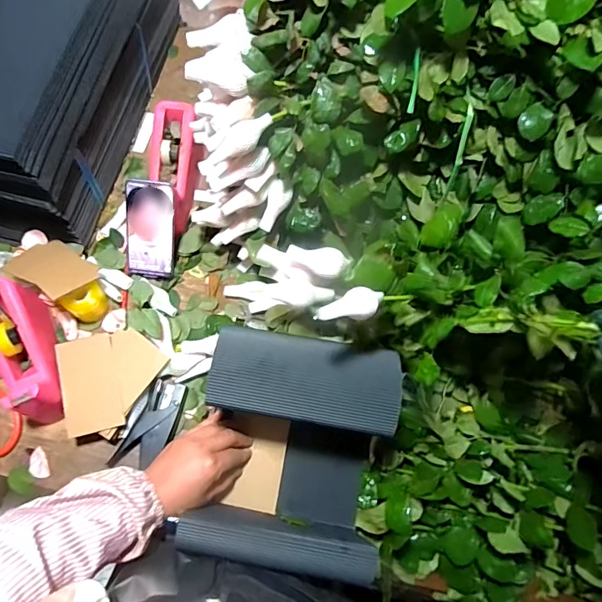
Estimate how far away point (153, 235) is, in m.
0.662
